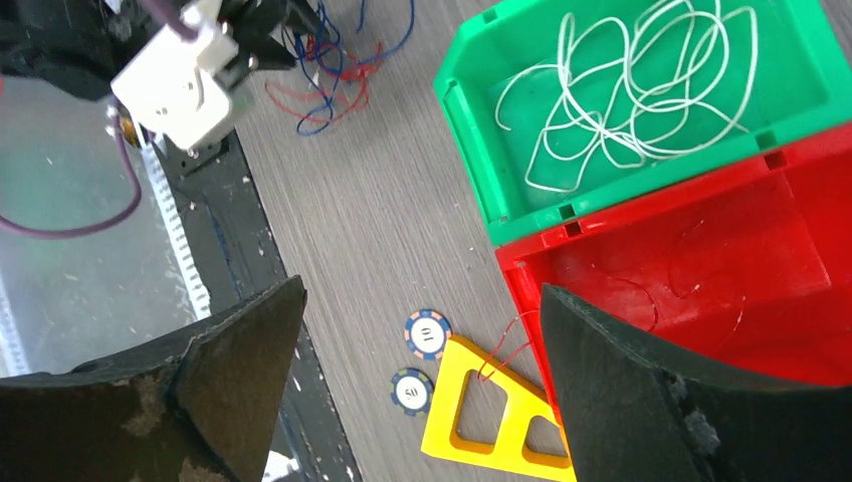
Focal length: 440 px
Query: What depth would a depth sensor at the camera report for the green tray at [800, 104], in centimetres?
Result: 19.8 centimeters
Query: What depth would a depth sensor at the camera report for the red tray at [714, 260], in centimetres?
Result: 26.3 centimeters
Query: sideways offset the red tray at [714, 260] vs gripper
(Unit: centimetres)
Result: right 17.8 centimeters
Query: left or right of the jaws: the green tray at [800, 104]
Result: right
